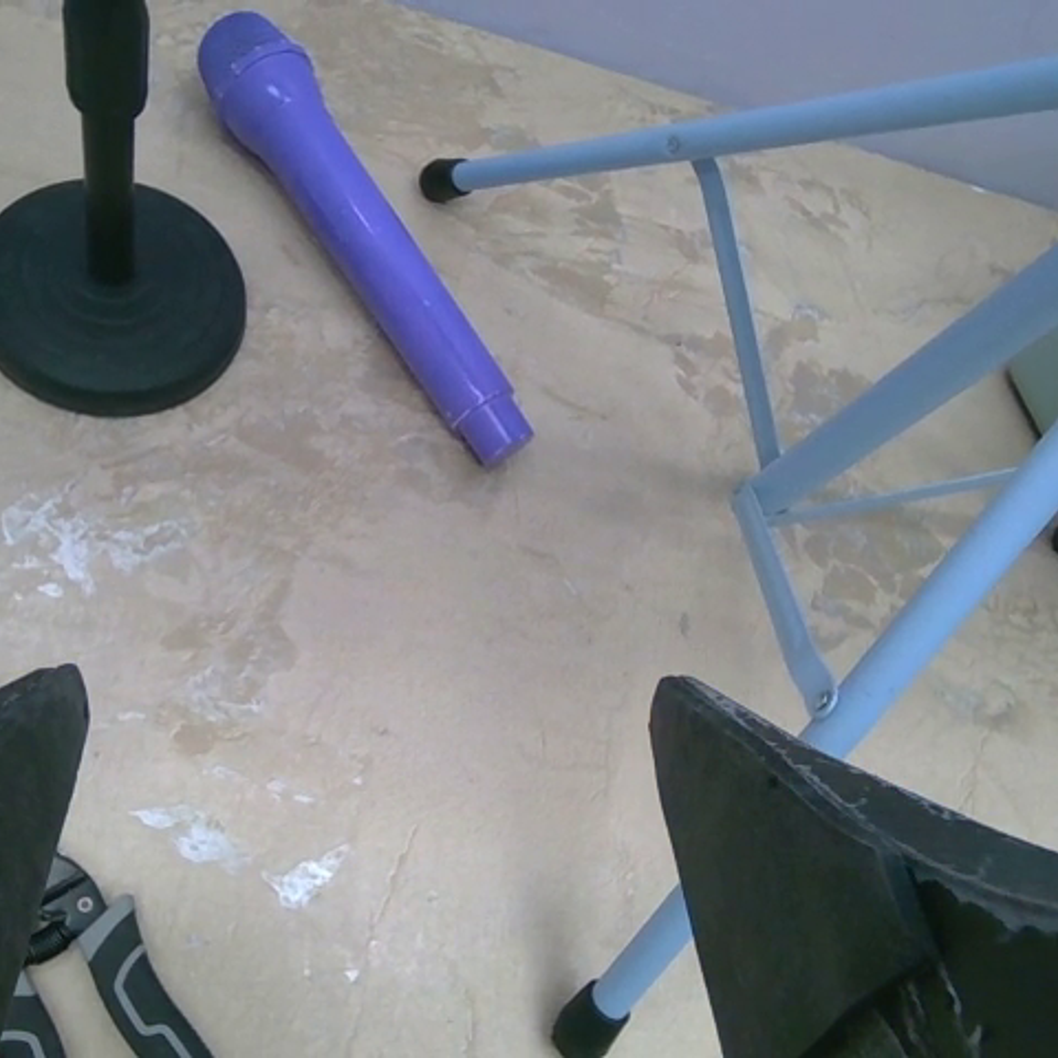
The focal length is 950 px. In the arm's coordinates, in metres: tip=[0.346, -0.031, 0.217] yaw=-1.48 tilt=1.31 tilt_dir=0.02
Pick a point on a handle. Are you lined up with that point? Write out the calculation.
Handle: pixel (131, 997)
Spot straight below the gripper: (240, 860)
Offset right in the image: about -0.031 m
Offset up in the image: about -0.043 m
Image right, in the arm's axes = (cos(yaw), sin(yaw)) = (cos(-1.48), sin(-1.48)) = (0.091, -0.996)
Image up, in the arm's axes = (-sin(yaw), cos(yaw)) = (0.996, 0.091)
Move = offset right * image right + offset up * image up = -0.031 * (0.091, -0.996) + (-0.043) * (0.996, 0.091) = (-0.046, 0.027) m
Goal = tip + move = (0.346, -0.031) + (-0.046, 0.027) = (0.300, -0.004) m
Distance to move = sqrt((-0.046)^2 + 0.027^2) = 0.053 m
Lined up (within 0.02 m)? 0.053 >= 0.02, so no
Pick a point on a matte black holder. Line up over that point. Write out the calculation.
Matte black holder: pixel (106, 285)
Spot straight below the gripper: (240, 860)
Offset right in the image: about -0.073 m
Offset up in the image: about 0.210 m
Image right, in the arm's axes = (cos(yaw), sin(yaw)) = (cos(-1.48), sin(-1.48)) = (0.091, -0.996)
Image up, in the arm's axes = (-sin(yaw), cos(yaw)) = (0.996, 0.091)
Move = offset right * image right + offset up * image up = -0.073 * (0.091, -0.996) + 0.210 * (0.996, 0.091) = (0.203, 0.092) m
Goal = tip + move = (0.346, -0.031) + (0.203, 0.092) = (0.549, 0.061) m
Distance to move = sqrt(0.203^2 + 0.092^2) = 0.223 m
Lined up before moving (within 0.02 m)? 0.223 >= 0.02, so no
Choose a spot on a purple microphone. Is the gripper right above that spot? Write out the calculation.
Purple microphone: pixel (254, 65)
Spot straight below the gripper: (240, 860)
Offset right in the image: about -0.028 m
Offset up in the image: about 0.323 m
Image right, in the arm's axes = (cos(yaw), sin(yaw)) = (cos(-1.48), sin(-1.48)) = (0.091, -0.996)
Image up, in the arm's axes = (-sin(yaw), cos(yaw)) = (0.996, 0.091)
Move = offset right * image right + offset up * image up = -0.028 * (0.091, -0.996) + 0.323 * (0.996, 0.091) = (0.319, 0.057) m
Goal = tip + move = (0.346, -0.031) + (0.319, 0.057) = (0.665, 0.026) m
Distance to move = sqrt(0.319^2 + 0.057^2) = 0.324 m
Lined up (within 0.02 m)? 0.324 >= 0.02, so no
